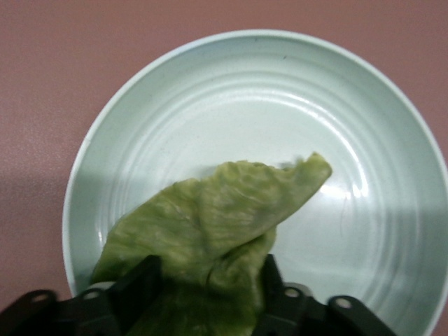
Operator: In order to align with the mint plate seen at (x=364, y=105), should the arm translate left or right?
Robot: right
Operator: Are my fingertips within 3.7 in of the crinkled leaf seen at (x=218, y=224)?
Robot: yes
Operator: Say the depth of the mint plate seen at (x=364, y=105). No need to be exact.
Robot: 7 in
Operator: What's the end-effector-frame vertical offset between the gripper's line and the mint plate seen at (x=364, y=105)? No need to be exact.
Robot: up 4 in
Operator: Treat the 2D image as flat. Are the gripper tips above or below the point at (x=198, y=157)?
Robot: below
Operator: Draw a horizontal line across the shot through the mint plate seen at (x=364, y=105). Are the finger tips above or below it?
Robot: below
